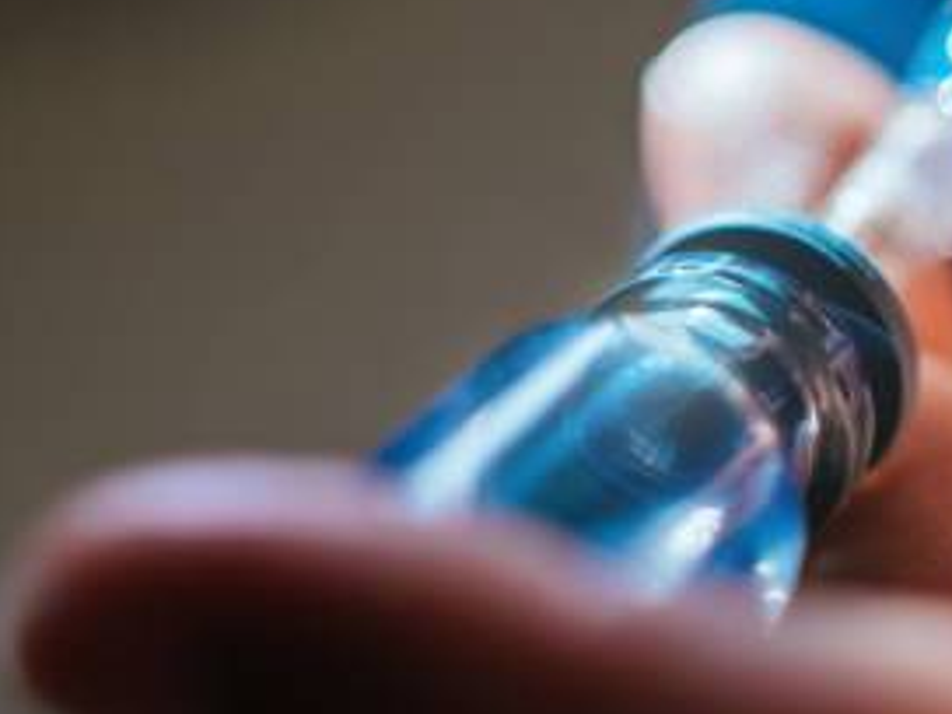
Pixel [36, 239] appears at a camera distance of 0.211m.
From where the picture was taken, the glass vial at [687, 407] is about 0.166m away.
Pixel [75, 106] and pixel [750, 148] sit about 0.045m from each other.
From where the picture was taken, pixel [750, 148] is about 0.209m away.
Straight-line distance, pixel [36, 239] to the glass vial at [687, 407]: 0.063m.
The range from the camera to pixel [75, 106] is 0.214m.
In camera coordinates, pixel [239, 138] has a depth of 0.215m.
